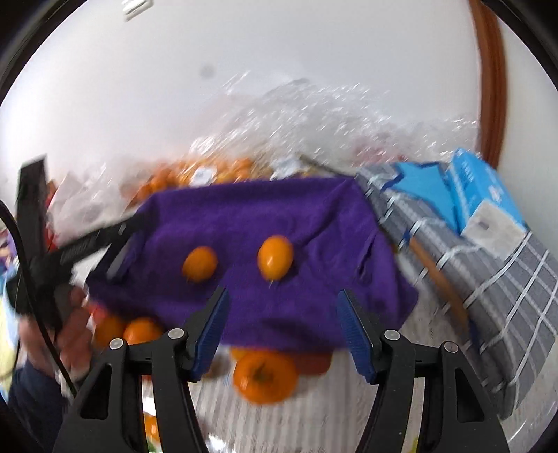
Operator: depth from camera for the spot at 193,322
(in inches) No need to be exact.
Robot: Approx. 3 in
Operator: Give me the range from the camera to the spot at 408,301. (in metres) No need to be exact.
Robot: Approx. 0.16 m
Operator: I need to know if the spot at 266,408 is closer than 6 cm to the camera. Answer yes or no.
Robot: No
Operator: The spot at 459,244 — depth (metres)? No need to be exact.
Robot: Approx. 0.15 m
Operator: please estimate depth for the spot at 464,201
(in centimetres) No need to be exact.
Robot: Approx. 19 cm
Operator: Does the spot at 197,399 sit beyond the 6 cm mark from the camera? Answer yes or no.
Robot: Yes
